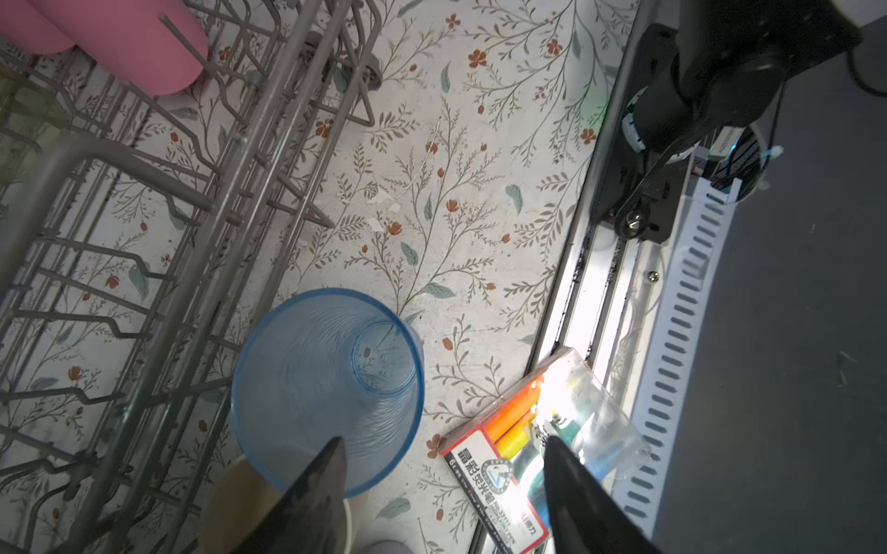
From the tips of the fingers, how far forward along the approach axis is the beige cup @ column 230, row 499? 1.4 in
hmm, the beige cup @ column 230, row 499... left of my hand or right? left
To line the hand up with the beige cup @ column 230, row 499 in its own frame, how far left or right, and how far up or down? left: 4.4 in / down: 3.2 in
